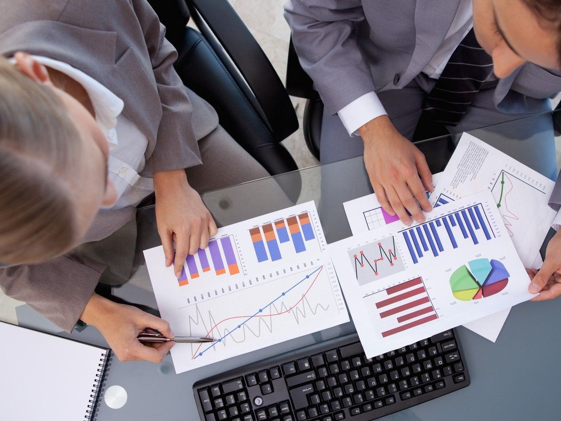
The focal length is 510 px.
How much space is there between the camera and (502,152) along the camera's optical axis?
2.97 feet

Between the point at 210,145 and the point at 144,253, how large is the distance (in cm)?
27

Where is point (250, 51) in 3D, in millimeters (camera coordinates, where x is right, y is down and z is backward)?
(-53, -293, -959)

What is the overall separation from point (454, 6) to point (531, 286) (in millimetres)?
480

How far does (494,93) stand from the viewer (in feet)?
3.12

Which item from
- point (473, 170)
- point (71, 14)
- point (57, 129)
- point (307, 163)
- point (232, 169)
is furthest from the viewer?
point (307, 163)

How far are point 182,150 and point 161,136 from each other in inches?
1.7

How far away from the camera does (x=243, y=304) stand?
0.87m

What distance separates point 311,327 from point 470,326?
0.91 ft

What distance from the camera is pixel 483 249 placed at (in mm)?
857

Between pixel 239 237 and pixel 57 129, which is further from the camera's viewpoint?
pixel 239 237

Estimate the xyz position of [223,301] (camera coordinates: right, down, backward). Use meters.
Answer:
(-0.10, 0.16, -0.88)

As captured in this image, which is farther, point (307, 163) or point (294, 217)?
point (307, 163)

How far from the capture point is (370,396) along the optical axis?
83cm

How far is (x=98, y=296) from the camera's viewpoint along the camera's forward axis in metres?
0.89

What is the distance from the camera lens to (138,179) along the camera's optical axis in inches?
35.9

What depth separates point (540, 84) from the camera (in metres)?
0.89

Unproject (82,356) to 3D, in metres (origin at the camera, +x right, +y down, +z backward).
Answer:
(-0.33, 0.25, -0.89)

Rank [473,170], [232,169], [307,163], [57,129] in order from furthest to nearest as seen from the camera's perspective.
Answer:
[307,163], [232,169], [473,170], [57,129]

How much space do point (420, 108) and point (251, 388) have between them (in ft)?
2.36

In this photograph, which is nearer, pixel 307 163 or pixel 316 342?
pixel 316 342

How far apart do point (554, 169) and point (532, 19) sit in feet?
1.46

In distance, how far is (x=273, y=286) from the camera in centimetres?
87
